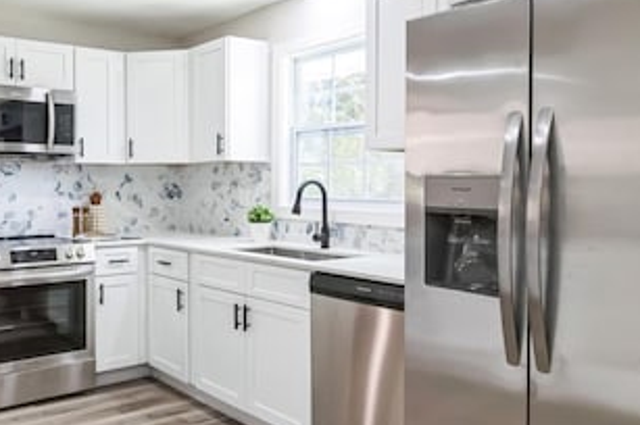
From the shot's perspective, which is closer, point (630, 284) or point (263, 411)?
point (630, 284)

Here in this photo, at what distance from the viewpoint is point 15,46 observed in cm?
376

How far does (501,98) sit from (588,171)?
13.0 inches

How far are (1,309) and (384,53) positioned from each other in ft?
8.05

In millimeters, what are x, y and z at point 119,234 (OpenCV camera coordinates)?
(-1449, 162, 4548)

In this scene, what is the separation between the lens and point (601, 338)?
188 cm

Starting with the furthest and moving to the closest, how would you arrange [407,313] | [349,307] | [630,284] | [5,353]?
[5,353] → [349,307] → [407,313] → [630,284]

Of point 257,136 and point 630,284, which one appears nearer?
point 630,284

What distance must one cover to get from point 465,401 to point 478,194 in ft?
2.10

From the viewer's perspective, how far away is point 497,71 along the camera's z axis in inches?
81.2

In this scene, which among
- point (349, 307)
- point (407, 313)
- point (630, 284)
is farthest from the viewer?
point (349, 307)

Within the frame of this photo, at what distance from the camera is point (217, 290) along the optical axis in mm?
3558

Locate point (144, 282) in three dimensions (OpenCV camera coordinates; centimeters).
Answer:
(-114, 46, 412)

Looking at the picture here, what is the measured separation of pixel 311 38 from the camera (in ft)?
13.0

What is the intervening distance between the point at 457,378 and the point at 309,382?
3.25 ft

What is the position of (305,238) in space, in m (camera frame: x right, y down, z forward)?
(-0.11, 0.15, 3.97)

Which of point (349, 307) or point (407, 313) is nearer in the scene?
point (407, 313)

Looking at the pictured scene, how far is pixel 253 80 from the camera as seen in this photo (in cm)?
420

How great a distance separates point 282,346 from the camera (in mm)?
3167

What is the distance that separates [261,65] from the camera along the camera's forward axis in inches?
167

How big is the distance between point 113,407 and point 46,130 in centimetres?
174

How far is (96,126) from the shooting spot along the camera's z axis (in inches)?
165

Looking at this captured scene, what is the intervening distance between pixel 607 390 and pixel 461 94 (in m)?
0.91
